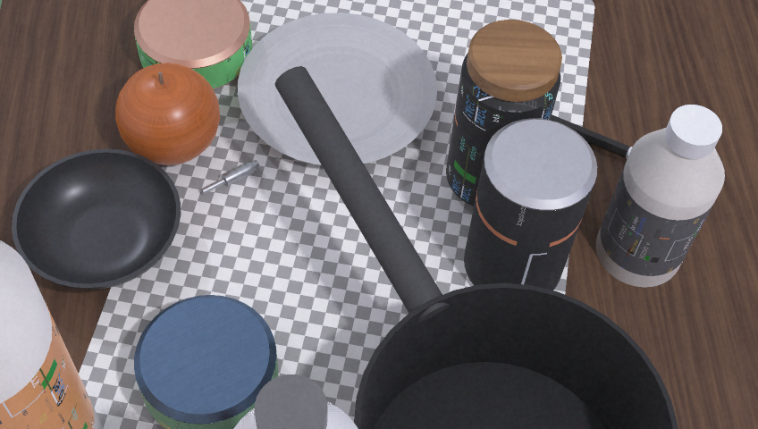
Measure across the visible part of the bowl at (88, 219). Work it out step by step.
Physical size ≈ 10.7 cm
Opposite edges: (12, 219), (179, 219)
Size in pixels = 179 − 12 = 167 px
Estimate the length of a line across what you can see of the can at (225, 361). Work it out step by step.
Physical size ≈ 8.5 cm
Opposite edges: (134, 361), (277, 361)
Size in pixels = 277 − 134 = 143 px
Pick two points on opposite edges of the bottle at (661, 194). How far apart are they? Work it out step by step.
Physical size ≈ 5.6 cm
Opposite edges: (620, 177), (708, 213)
Size in pixels = √((708 − 620)² + (213 − 177)²) = 95 px
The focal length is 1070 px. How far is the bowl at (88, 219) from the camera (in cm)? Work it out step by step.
Depth = focal length × physical size ÷ size in pixels = 1070 × 10.7 ÷ 167 = 68.6 cm
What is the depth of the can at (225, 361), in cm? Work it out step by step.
Depth = focal length × physical size ÷ size in pixels = 1070 × 8.5 ÷ 143 = 63.6 cm
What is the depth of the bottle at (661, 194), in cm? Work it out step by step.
Depth = focal length × physical size ÷ size in pixels = 1070 × 5.6 ÷ 95 = 63.1 cm
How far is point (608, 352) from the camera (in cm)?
60.8
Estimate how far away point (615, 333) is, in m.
0.591
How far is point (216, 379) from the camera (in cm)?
62.8
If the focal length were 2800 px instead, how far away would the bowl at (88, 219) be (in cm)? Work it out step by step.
Depth = focal length × physical size ÷ size in pixels = 2800 × 10.7 ÷ 167 = 179.4 cm
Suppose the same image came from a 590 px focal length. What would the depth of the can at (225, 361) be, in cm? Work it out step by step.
Depth = focal length × physical size ÷ size in pixels = 590 × 8.5 ÷ 143 = 35.1 cm
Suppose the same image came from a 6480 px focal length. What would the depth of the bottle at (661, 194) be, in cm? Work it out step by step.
Depth = focal length × physical size ÷ size in pixels = 6480 × 5.6 ÷ 95 = 382.0 cm
